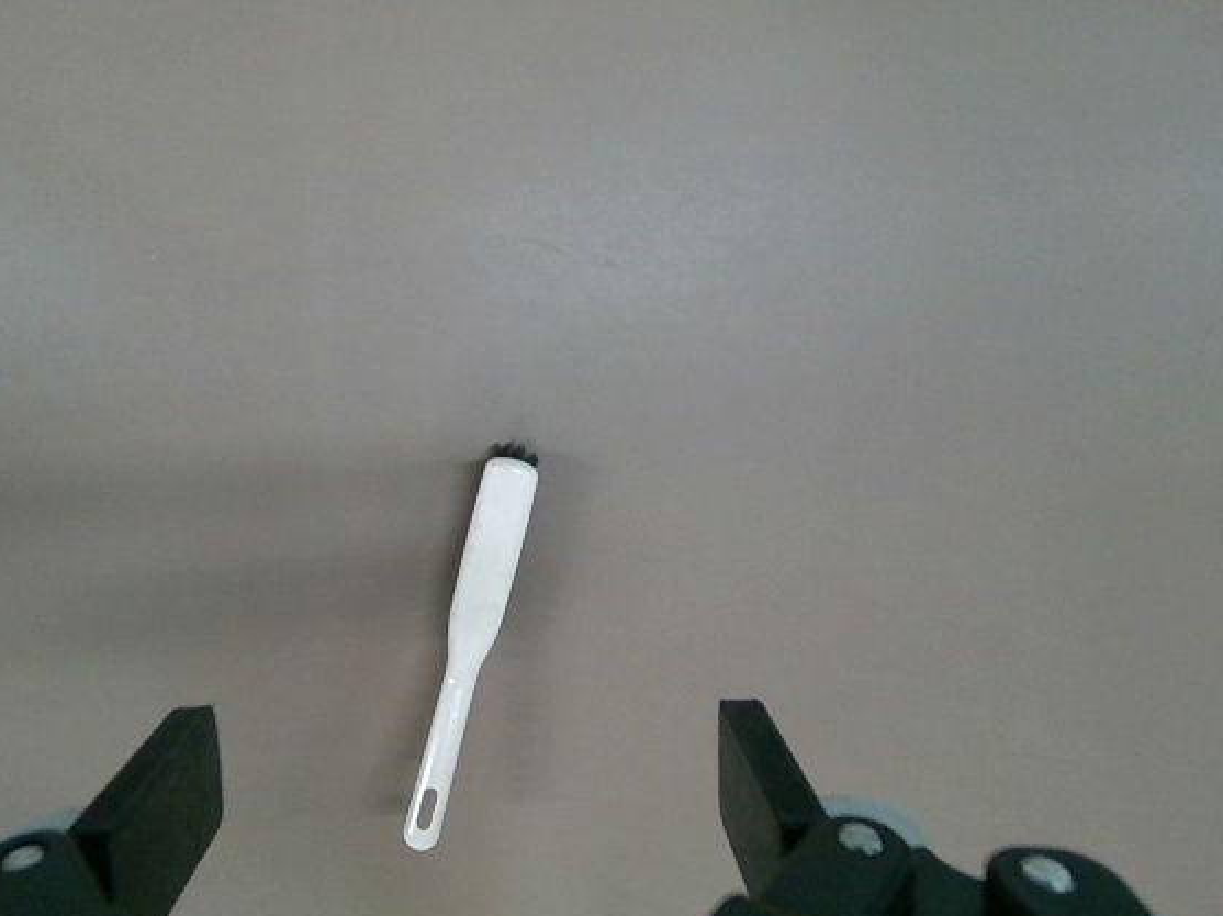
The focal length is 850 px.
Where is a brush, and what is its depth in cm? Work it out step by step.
Location: (479, 613)
Endpoints: (417, 848), (515, 458)
Apparent size = sqrt((515 - 417)**2 + (848 - 458)**2) = 402 px
Real size ~ 27.7 cm
Distance = focal length * real size / apparent size = 850 * 27.7 / 402 = 58.6 cm
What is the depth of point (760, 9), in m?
0.61
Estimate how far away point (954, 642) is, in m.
0.66
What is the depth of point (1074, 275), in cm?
63.3
